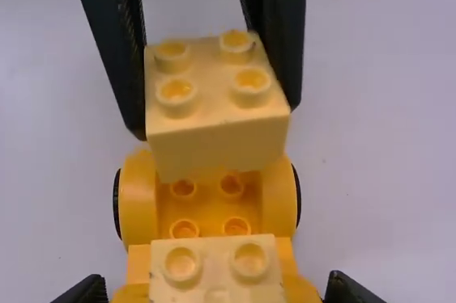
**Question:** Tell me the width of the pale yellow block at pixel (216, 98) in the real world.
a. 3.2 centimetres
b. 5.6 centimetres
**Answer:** a

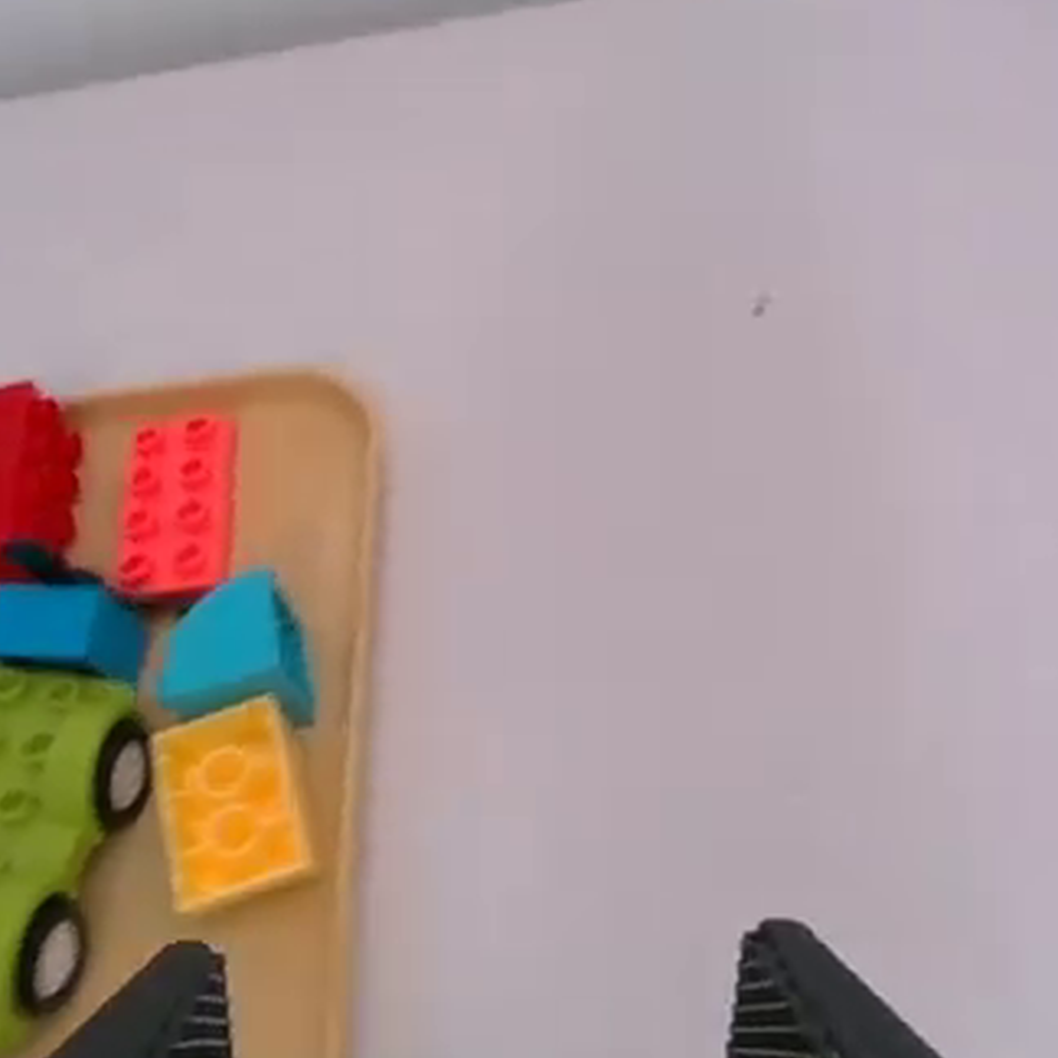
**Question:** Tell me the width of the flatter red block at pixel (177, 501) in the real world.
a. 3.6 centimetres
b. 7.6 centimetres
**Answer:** a

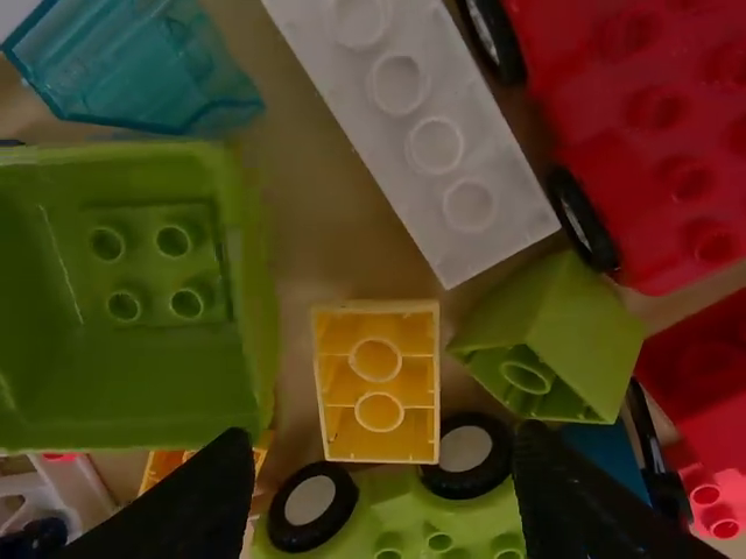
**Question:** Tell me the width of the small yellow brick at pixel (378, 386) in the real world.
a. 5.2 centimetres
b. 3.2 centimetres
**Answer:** b

